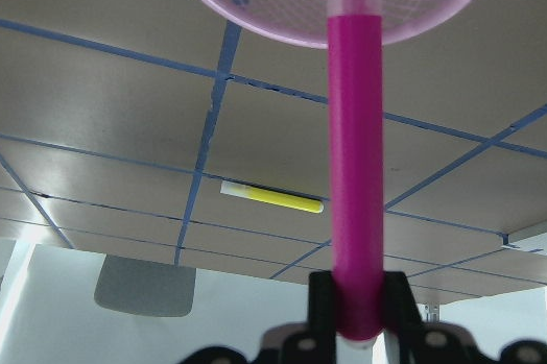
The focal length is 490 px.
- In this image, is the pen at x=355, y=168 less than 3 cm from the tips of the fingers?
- No.
